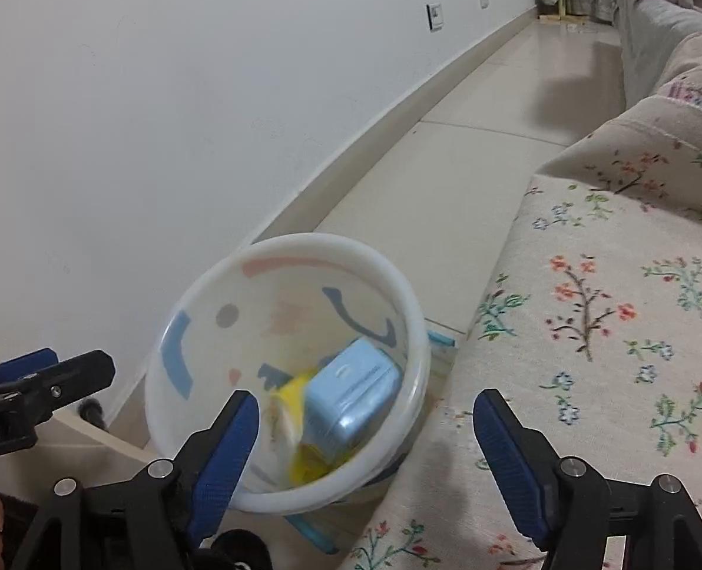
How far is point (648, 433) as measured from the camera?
106 mm

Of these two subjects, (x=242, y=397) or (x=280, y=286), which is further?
(x=280, y=286)

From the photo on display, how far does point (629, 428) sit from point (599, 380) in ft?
0.088

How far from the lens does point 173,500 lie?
6.2cm

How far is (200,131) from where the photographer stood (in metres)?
0.494

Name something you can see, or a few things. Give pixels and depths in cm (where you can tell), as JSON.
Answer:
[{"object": "cream floral-print cover", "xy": [659, 300], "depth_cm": 13.9}, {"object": "white bin", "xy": [199, 323], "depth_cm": 26.2}, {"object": "blue carton", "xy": [350, 397]}]

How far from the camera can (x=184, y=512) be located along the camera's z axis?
0.060m

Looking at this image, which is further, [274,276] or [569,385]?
[274,276]

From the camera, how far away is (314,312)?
319 millimetres

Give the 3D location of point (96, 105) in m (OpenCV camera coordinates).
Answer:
(-0.336, -0.240, 0.347)

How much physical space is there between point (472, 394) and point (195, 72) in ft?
1.825

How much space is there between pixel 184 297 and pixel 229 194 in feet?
1.226

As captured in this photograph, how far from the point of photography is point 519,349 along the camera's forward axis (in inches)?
5.90

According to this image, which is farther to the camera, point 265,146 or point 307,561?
point 265,146

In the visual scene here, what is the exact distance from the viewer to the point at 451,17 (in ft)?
3.041

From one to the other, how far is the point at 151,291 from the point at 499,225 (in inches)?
24.09

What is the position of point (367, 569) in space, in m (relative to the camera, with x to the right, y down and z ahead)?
(0.005, 0.112, 0.111)

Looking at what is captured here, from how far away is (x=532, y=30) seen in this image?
144.2 cm
